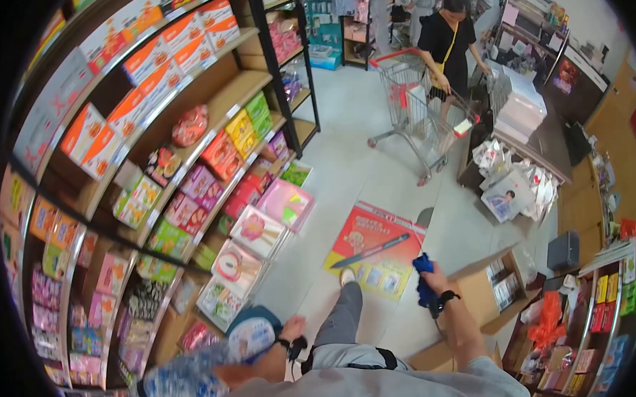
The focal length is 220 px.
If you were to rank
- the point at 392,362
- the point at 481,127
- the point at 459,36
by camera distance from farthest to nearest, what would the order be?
the point at 481,127 → the point at 459,36 → the point at 392,362

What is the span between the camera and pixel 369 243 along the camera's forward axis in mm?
1434

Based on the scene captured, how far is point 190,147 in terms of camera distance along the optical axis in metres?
0.87

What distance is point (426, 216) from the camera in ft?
4.70

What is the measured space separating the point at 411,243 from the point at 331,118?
1.33m

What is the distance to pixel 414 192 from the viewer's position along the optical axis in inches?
59.70

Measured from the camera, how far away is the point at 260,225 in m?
1.41

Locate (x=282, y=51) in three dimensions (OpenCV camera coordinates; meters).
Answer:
(-0.216, -0.835, 1.034)

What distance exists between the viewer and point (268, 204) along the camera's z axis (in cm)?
151.4

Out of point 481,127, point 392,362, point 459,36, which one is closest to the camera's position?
point 392,362

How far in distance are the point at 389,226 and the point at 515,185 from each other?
0.94 metres

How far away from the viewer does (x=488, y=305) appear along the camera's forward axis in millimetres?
714

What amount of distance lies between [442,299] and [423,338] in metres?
0.75

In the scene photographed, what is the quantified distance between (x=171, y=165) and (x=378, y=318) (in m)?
1.43

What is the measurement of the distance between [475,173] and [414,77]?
31.68 inches

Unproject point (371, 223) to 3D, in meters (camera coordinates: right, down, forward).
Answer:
(0.375, 0.178, 1.504)

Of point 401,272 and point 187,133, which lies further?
point 401,272

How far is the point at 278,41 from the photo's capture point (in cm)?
95.5

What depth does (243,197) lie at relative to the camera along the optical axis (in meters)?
1.43

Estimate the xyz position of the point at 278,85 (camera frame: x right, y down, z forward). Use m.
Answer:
(-0.240, -0.661, 1.158)

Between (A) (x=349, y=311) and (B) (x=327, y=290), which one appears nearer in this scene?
(A) (x=349, y=311)

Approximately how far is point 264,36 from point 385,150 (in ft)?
4.06
